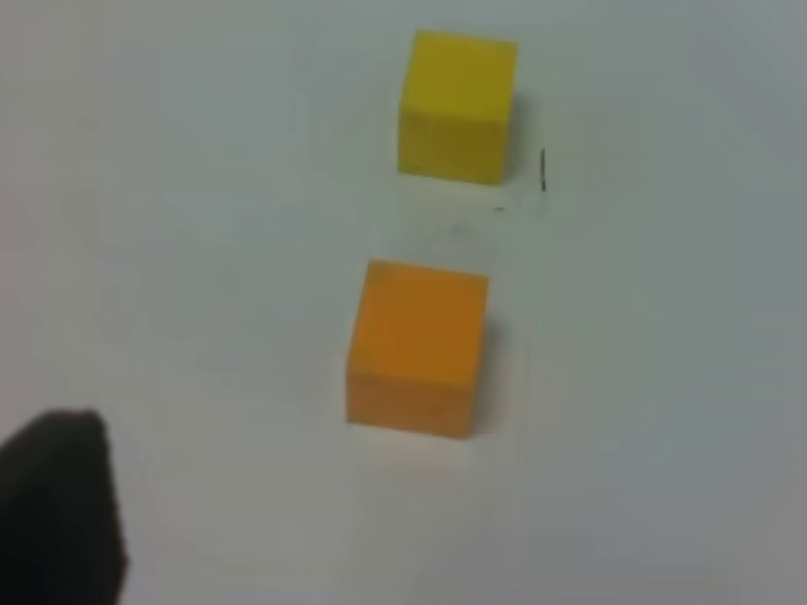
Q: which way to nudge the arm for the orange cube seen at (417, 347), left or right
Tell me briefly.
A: That's left.
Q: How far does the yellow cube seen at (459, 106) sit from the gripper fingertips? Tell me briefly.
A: My estimate: 30.7 cm.
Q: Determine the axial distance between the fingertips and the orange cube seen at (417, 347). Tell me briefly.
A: I'd say 21.4 cm.
